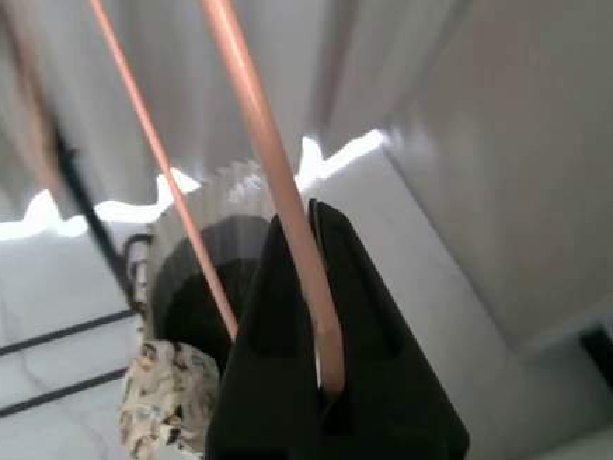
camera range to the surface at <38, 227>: 119 cm.
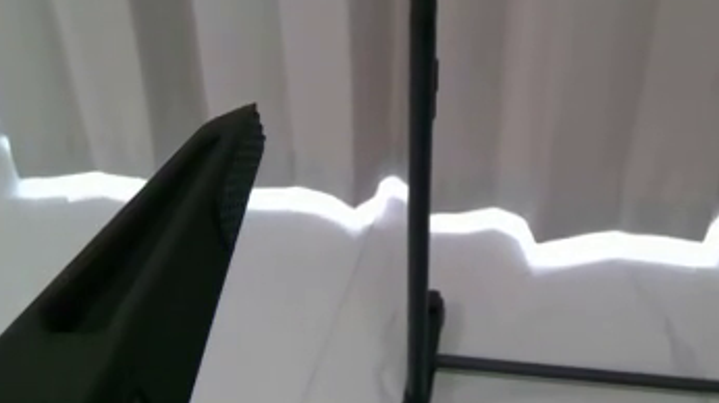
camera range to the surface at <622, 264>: 113 cm.
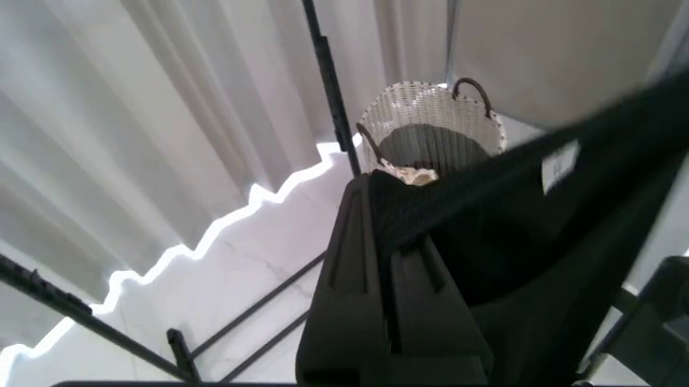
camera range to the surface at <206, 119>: 109 cm.
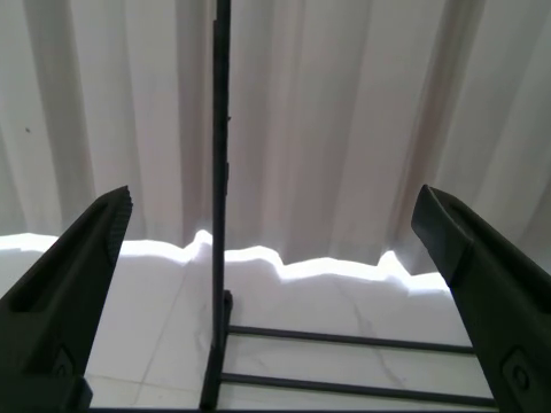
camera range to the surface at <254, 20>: 92 cm.
